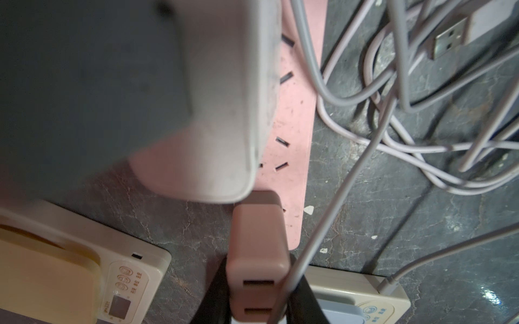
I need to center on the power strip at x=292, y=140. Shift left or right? Right
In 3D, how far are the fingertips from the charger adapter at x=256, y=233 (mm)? Roughly 25 millimetres
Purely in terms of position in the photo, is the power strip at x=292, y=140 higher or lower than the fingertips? Higher
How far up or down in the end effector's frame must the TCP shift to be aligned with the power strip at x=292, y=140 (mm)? 55 millimetres up
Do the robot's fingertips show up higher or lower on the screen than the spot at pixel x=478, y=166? Lower
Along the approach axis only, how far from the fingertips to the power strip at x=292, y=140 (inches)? Roughly 1.0 inches
